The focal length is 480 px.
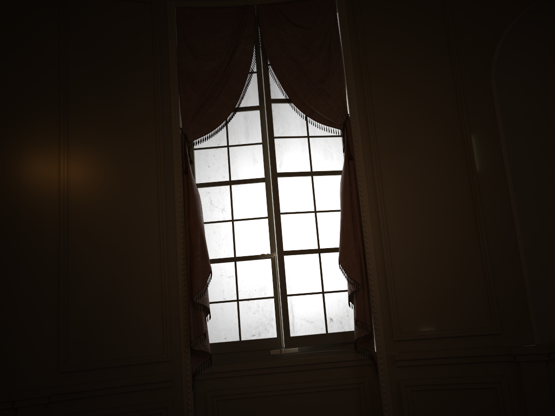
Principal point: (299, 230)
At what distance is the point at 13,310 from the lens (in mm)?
3061

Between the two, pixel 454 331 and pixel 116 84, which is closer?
pixel 454 331

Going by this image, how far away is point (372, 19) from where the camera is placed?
376 centimetres

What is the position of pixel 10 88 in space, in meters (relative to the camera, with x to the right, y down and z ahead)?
(-1.99, -0.98, 3.31)

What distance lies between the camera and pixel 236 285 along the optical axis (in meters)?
3.72

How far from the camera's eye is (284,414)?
355 centimetres

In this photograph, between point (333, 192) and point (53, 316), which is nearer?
point (53, 316)

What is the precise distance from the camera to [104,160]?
3480 millimetres

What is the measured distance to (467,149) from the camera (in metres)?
3.35

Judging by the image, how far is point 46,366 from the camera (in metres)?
3.09

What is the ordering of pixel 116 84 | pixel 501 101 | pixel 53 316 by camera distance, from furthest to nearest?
1. pixel 116 84
2. pixel 501 101
3. pixel 53 316

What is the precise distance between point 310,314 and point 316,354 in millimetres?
304

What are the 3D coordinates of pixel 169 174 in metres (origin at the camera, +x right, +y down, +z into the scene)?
(-0.97, -0.42, 3.59)

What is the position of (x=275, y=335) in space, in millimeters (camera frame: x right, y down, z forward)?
(-187, 798, 3655)

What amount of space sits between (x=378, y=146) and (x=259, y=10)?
1512mm

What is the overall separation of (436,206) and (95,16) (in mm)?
2931

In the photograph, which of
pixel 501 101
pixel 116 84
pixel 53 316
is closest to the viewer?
pixel 53 316

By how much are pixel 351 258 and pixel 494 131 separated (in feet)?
4.30

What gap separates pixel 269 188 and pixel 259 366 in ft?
4.51

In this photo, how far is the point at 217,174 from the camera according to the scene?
153 inches

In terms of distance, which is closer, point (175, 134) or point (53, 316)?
point (53, 316)

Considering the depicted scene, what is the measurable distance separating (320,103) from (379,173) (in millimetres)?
723

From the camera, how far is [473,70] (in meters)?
3.41
